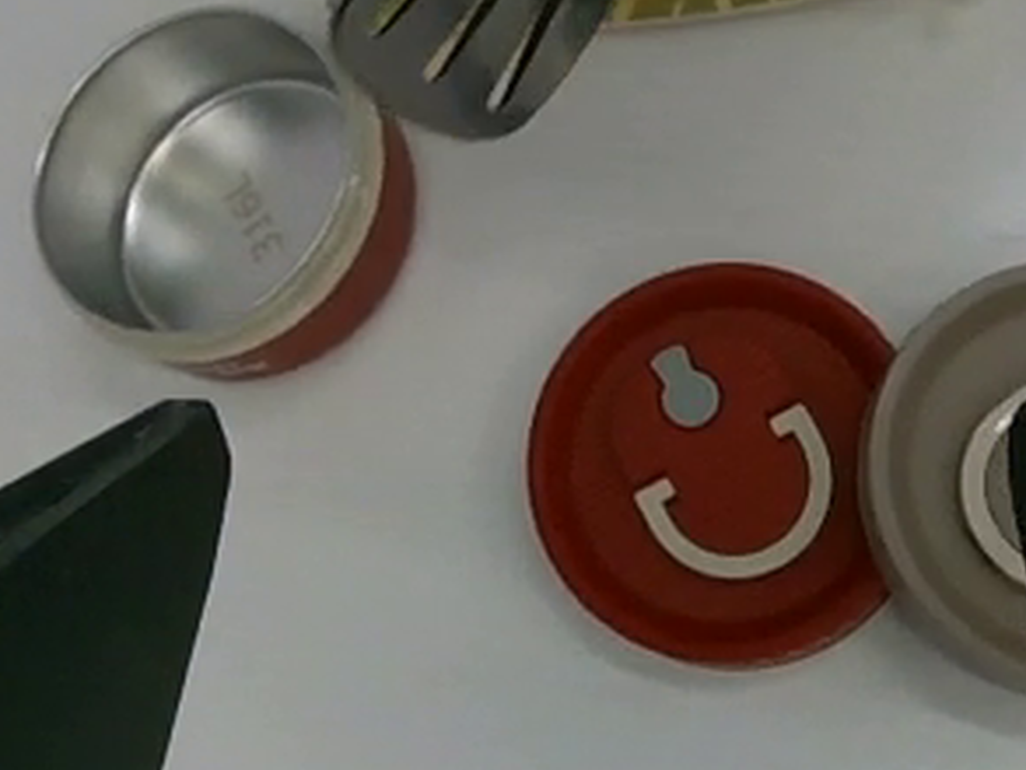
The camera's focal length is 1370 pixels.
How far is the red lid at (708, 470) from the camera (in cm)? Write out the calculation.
Actual size ≈ 11.2 cm
Opposite edges: (703, 663), (714, 267)
Apparent size = √((714 - 703)² + (663 - 267)²) = 396 px
Depth = focal length · actual size / apparent size = 1370 · 11.2 / 396 = 38.7 cm
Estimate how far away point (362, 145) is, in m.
0.416
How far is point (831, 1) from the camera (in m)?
0.442
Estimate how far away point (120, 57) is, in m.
0.445
